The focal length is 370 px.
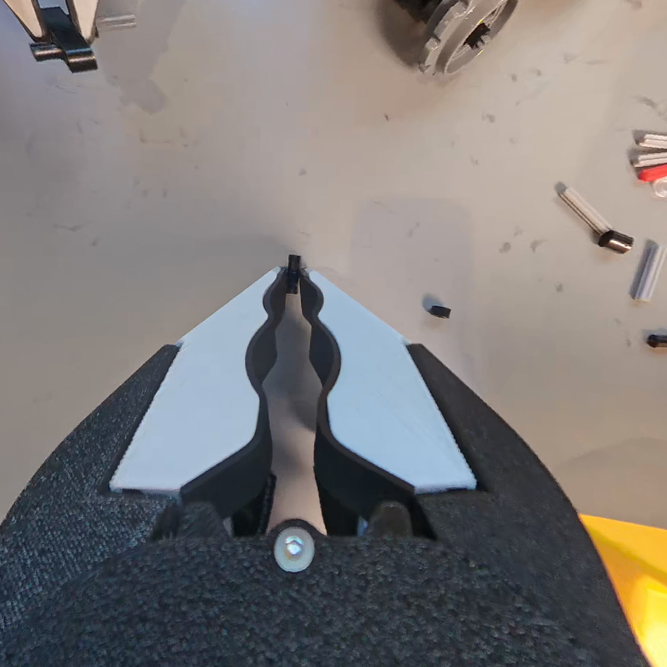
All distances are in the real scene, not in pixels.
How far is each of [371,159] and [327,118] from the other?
0.026 m

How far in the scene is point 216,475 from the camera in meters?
0.066

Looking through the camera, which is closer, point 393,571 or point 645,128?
point 393,571

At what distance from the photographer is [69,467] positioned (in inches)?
2.50

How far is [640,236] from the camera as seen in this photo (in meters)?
0.162

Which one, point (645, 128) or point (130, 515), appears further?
point (645, 128)

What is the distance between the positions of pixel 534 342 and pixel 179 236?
0.154m

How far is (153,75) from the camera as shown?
14.5 cm

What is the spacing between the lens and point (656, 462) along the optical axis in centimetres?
16.6

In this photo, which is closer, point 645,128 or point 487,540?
point 487,540

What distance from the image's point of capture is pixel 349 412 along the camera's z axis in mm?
79

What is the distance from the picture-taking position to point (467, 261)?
0.519 ft

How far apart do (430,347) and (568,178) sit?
0.297 ft

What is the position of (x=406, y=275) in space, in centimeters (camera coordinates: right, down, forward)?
(3.0, -2.5, 15.7)

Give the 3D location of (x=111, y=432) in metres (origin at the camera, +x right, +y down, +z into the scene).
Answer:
(-0.043, 0.019, 0.070)

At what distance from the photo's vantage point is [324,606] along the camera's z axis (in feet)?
0.160

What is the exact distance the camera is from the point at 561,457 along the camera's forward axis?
164 mm

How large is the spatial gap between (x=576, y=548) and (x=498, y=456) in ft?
0.053

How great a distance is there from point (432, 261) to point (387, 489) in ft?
0.362

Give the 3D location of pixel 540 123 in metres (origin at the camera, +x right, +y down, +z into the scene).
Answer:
(0.085, -0.089, 0.158)

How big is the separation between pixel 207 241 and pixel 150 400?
0.092 meters
